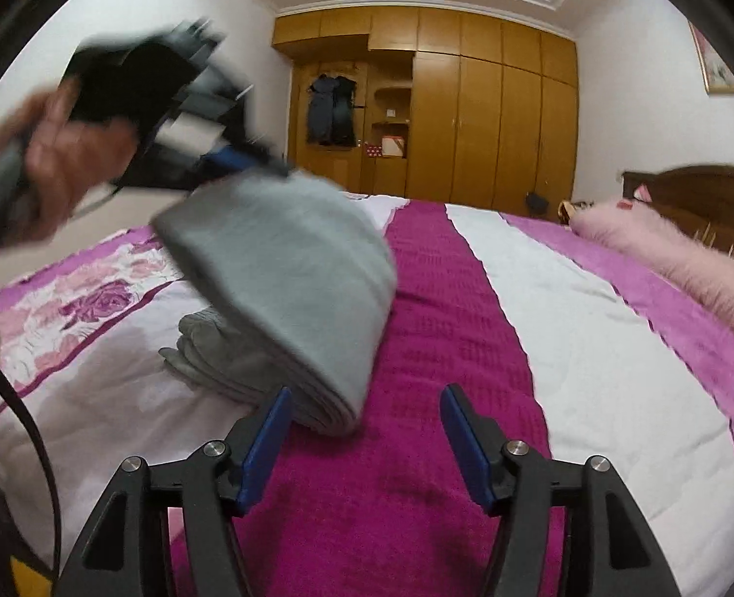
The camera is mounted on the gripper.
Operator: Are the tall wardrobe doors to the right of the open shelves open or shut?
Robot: Shut
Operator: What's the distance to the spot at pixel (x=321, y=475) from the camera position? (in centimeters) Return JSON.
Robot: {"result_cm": 12.8}
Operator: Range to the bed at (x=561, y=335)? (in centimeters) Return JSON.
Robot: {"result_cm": 28.0}
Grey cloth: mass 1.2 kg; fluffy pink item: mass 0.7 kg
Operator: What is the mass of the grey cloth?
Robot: 1.2 kg
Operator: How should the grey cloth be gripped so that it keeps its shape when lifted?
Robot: Grip all of its layers together and lift it slowly so it doesn't come undone.
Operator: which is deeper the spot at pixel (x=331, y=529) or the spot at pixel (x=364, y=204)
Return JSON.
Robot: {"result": "spot at pixel (x=364, y=204)"}
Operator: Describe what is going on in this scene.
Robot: In a bedroom, grey fabric is being handled on a bed with a striped magenta, white and purple cover, while a hand holds a dark device at the left. A large wooden wardrobe with some open shelving stands at the back, and a fluffy pink item lies on the right side of the bed.
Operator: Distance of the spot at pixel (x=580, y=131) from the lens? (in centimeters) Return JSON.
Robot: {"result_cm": 196.3}
